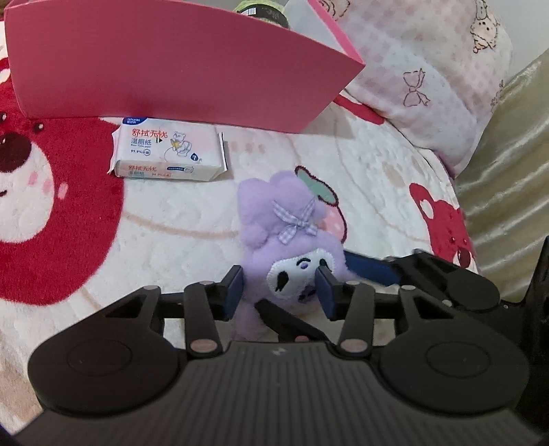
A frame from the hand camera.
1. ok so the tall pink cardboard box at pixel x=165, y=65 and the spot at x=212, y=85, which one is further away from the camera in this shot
The spot at x=212, y=85
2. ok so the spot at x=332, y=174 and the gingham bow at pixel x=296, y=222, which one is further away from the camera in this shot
The spot at x=332, y=174
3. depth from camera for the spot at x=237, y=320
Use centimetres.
15.3 cm
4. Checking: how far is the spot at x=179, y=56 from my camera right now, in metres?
0.137 m
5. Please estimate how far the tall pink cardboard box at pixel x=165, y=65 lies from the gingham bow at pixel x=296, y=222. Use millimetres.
137 mm
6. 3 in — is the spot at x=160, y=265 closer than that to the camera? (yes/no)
No
